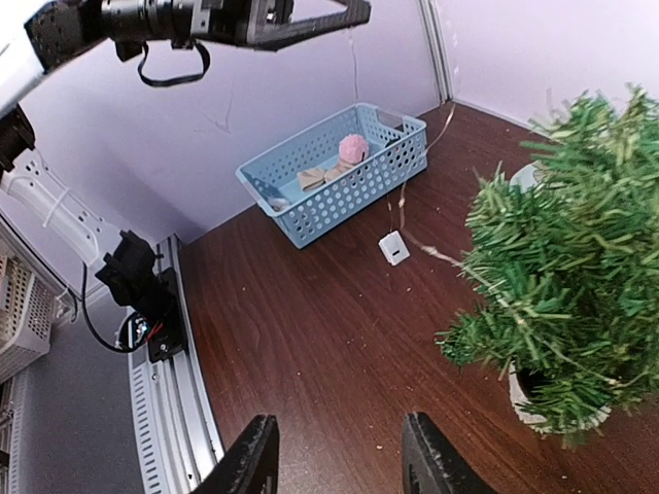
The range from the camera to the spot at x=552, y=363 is 5.2 inches.
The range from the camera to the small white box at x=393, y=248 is 18.9 inches.
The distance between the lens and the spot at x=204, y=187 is 26.5 inches.
